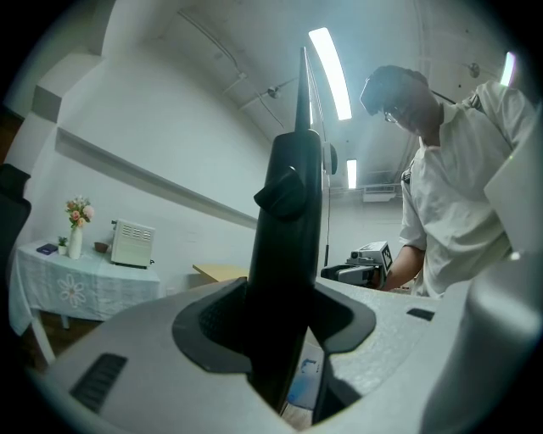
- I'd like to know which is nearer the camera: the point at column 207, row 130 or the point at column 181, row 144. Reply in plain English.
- That's the point at column 181, row 144.
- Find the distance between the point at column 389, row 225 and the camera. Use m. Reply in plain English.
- Roughly 3.43 m from the viewpoint.
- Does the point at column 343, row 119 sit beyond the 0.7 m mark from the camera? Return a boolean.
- true
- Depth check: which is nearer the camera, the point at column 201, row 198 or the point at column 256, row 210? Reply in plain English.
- I'd say the point at column 201, row 198.
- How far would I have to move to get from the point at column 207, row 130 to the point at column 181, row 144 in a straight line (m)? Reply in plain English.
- It comes to 0.41 m.
